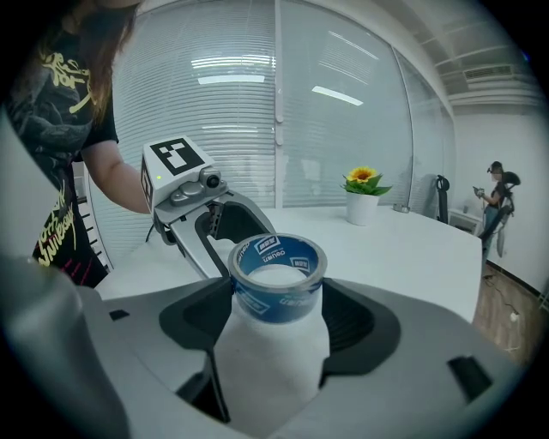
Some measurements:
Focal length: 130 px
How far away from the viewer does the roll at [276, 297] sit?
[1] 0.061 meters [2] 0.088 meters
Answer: [2] 0.088 meters
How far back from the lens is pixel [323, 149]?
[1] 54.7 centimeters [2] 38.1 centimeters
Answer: [1] 54.7 centimeters
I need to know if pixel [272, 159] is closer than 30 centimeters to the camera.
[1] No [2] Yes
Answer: [1] No
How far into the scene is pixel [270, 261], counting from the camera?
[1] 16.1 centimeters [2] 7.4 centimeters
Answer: [1] 16.1 centimeters
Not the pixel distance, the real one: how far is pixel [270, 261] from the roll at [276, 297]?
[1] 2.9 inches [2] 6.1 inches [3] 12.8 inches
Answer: [1] 2.9 inches
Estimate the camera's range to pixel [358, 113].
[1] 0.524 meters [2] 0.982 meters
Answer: [1] 0.524 meters
